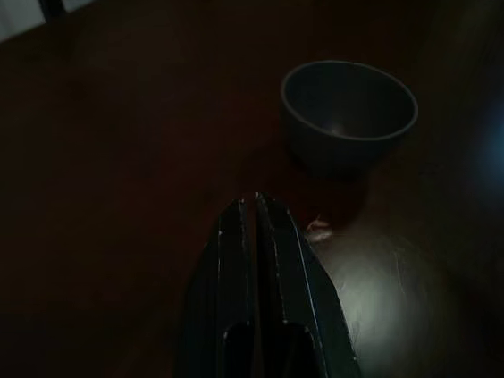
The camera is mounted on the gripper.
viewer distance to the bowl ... 0.270m
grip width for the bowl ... 0.078m
